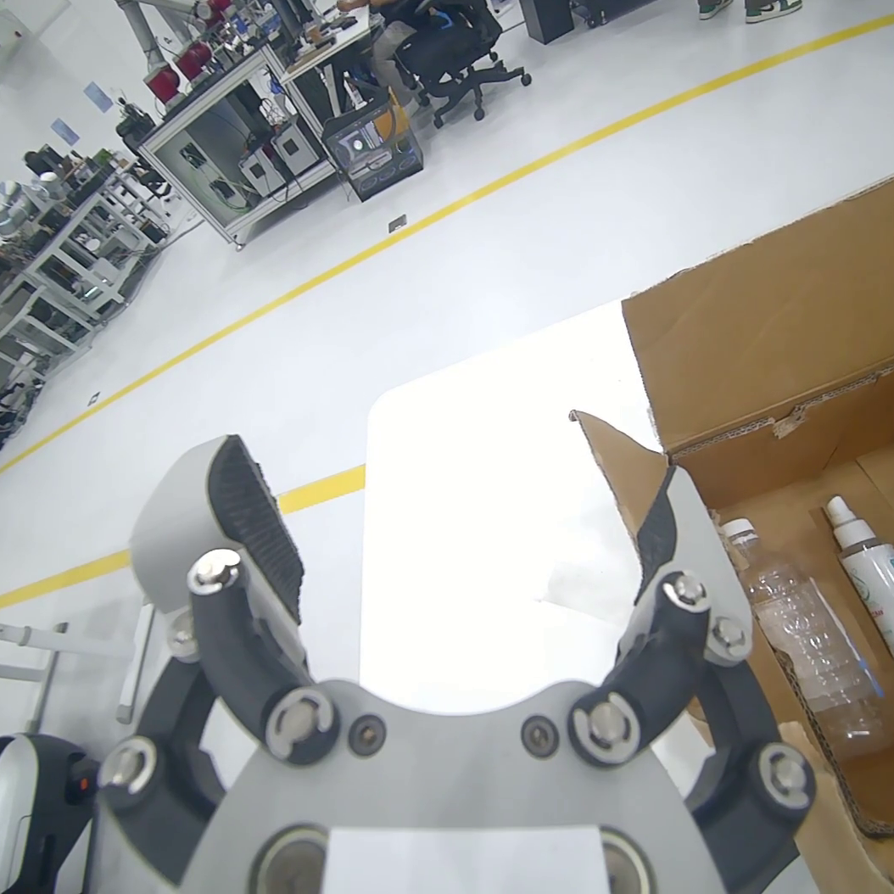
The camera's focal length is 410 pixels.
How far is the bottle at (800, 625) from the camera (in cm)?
30.0
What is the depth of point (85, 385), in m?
3.246
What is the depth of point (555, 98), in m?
2.261
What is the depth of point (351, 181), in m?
2.501
